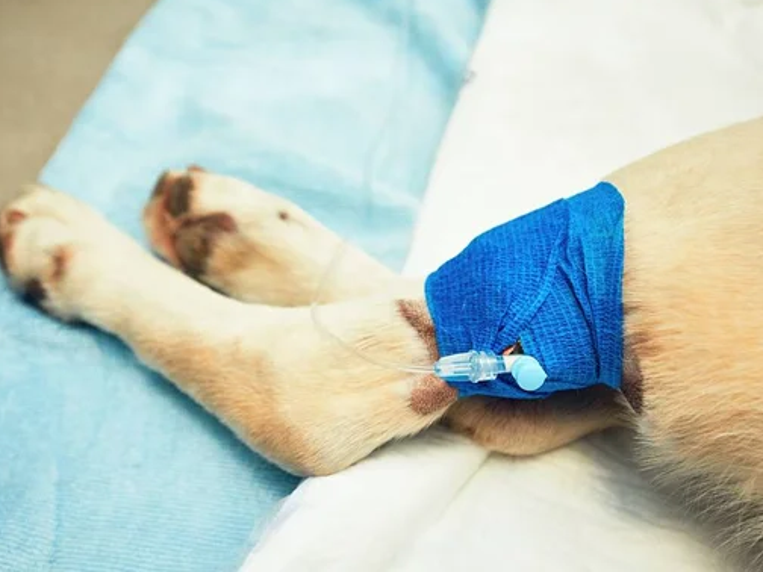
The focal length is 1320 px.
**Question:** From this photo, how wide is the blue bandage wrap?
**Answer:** approximately 0.060 m

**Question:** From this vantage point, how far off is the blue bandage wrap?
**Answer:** approximately 0.389 m

